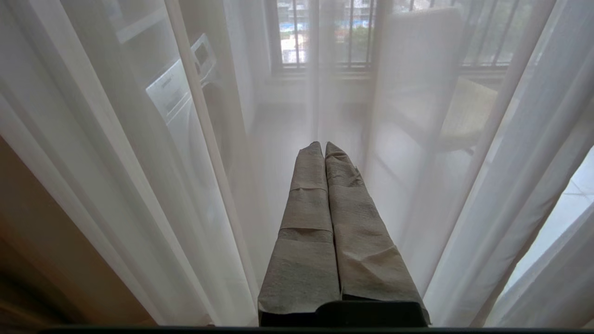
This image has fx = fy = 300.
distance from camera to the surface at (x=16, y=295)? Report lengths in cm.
78.1

